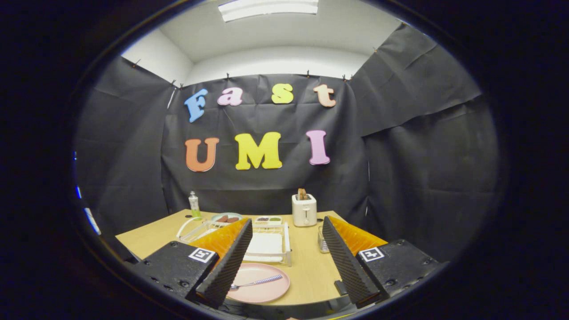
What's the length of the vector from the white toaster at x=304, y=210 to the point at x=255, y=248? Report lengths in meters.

0.336 m

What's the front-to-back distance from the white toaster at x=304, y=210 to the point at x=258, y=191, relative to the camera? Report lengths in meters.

0.323 m

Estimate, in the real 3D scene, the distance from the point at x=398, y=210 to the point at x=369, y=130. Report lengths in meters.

0.721 m

